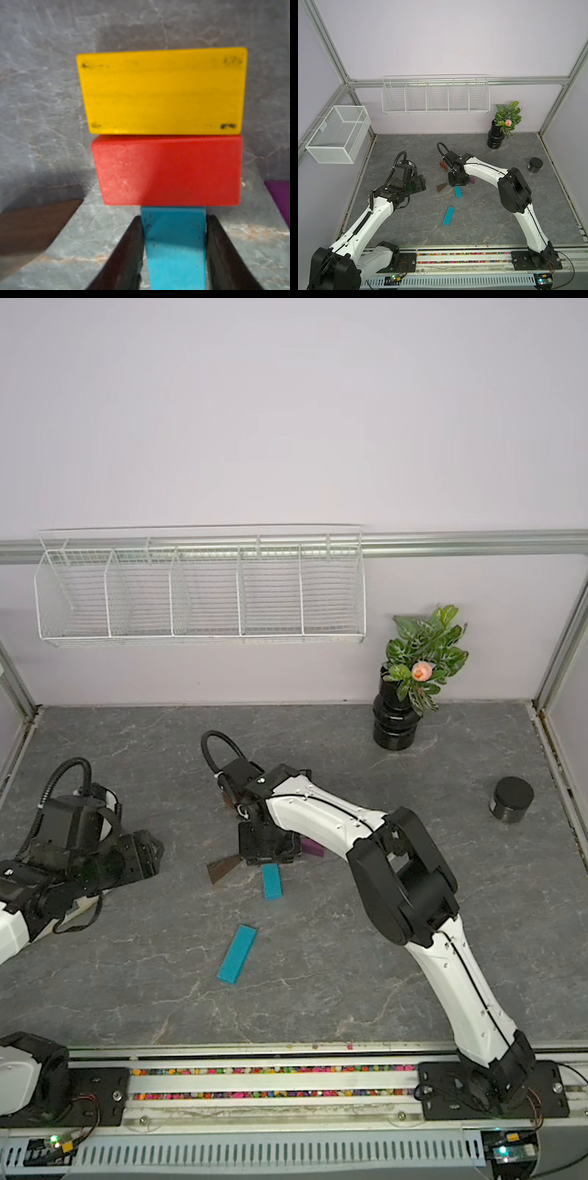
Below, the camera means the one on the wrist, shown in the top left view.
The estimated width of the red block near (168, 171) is 0.029 m.
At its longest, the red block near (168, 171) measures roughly 0.060 m.
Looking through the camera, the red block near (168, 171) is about 0.075 m away.
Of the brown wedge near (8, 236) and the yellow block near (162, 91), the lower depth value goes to the yellow block.
